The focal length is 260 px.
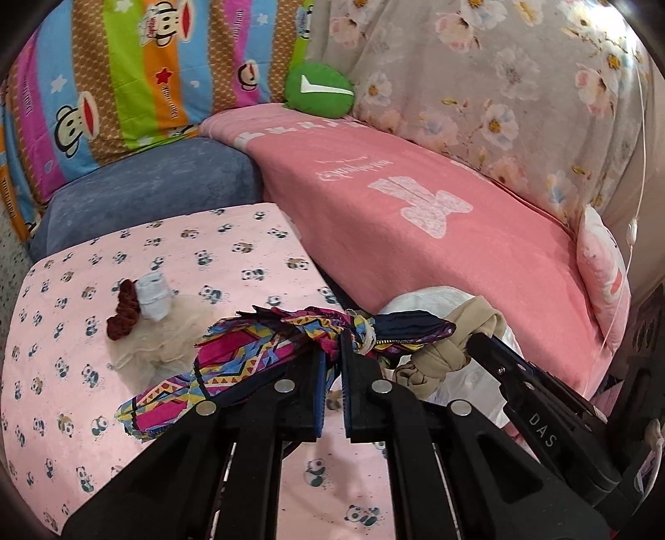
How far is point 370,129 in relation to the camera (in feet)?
3.451

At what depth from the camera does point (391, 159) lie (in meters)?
0.771

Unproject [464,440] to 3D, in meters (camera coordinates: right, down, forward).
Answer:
(0.035, 0.046, 0.051)

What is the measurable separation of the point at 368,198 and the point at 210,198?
476mm

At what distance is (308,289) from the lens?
0.387 meters

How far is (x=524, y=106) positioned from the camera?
1.926 ft

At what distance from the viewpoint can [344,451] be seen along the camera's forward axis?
22.7 cm

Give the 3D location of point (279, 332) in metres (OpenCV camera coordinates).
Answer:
(-0.028, 0.032, 0.127)

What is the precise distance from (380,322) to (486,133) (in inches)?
39.33

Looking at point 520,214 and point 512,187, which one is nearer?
point 520,214

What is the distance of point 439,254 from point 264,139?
0.635 m

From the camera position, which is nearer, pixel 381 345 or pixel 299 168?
pixel 381 345

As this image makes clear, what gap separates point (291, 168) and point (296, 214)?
12.8 centimetres

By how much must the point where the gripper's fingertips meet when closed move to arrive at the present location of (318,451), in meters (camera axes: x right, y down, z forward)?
(-0.015, 0.160, 0.094)

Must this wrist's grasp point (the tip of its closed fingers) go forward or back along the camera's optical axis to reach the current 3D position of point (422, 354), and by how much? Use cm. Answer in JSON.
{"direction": "forward", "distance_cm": 3.7}

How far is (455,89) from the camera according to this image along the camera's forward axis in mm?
744

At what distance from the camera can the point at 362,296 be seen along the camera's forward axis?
60.7 cm

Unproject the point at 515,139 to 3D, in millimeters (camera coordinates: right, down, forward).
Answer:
(686, -491, 686)

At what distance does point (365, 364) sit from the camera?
0.092m

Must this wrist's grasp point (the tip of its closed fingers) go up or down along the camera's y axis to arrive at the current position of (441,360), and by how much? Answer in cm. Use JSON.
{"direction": "down", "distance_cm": 3.1}

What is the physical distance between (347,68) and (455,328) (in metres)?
1.370

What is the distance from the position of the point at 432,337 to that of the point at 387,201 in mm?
420

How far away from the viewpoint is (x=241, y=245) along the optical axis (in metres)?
0.429

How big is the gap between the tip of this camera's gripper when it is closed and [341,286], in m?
0.521

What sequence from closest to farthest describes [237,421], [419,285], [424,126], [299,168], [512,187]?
[237,421] → [419,285] → [299,168] → [512,187] → [424,126]

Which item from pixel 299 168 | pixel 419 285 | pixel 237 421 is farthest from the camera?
pixel 299 168

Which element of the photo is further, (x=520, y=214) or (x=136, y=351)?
(x=520, y=214)
